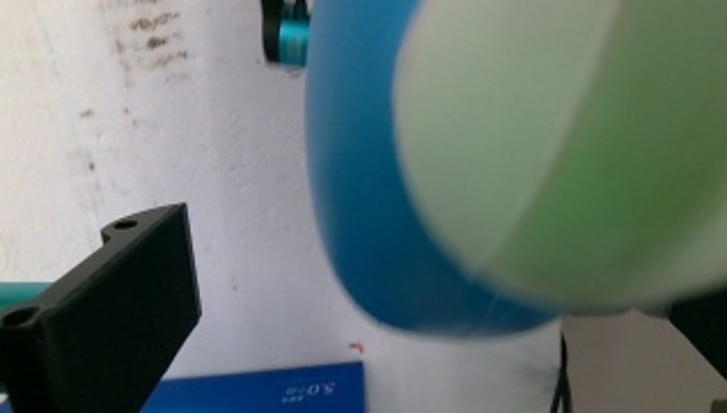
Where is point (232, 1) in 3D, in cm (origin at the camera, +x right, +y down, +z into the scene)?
(-7.5, -11.8, 29.1)

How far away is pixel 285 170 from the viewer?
12.45 inches

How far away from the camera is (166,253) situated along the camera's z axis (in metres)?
0.091

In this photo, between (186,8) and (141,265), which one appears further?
(186,8)

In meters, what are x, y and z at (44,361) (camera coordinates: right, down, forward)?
(-0.039, 0.019, 0.062)

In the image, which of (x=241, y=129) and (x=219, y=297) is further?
(x=219, y=297)

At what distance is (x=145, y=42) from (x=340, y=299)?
19.8 cm

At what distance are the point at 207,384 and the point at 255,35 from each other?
0.750 ft

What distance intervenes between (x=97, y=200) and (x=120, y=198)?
0.014m

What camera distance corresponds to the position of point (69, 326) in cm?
6.6

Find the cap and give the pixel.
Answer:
(638,122)

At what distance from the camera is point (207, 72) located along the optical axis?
0.301 metres

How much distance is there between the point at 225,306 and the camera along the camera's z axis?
0.338m

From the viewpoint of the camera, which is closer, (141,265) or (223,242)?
(141,265)

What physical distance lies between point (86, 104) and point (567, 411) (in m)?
0.391

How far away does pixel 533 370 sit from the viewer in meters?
0.358

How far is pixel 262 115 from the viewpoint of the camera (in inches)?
12.11

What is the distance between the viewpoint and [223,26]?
0.965 feet
